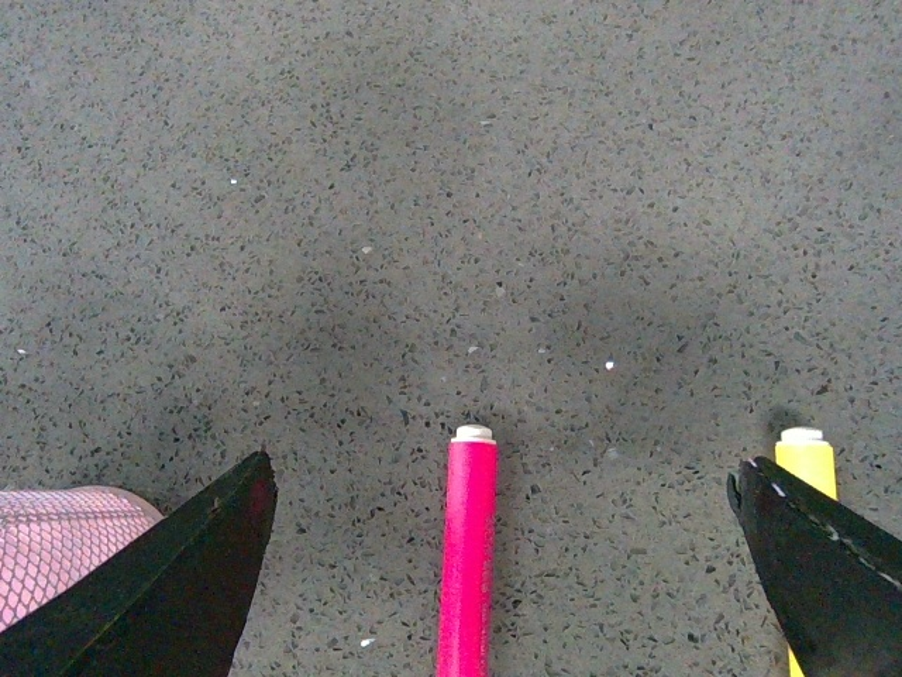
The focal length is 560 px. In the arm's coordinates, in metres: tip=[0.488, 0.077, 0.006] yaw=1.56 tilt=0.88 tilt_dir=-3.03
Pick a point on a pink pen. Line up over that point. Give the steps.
Pink pen: at (465, 628)
Where the gripper would land: (513, 505)
Error right in the image ~ -0.015 m
Error up in the image ~ -0.036 m
Image right, in the arm's axes = (cos(yaw), sin(yaw)) = (cos(1.56), sin(1.56)) = (0.011, 1.000)
Image up, in the arm's axes = (-sin(yaw), cos(yaw)) = (-1.000, 0.011)
Move = error right * image right + error up * image up = -0.015 * (0.011, 1.000) + (-0.036) * (-1.000, 0.011) = (0.036, -0.015) m
New position = tip + move = (0.488, 0.077) + (0.036, -0.015) = (0.524, 0.062) m
Length of the move = sqrt(0.036**2 + (-0.015)**2) = 0.039 m
Lined up to begin with (within 0.02 m)? 0.039 >= 0.02, so no
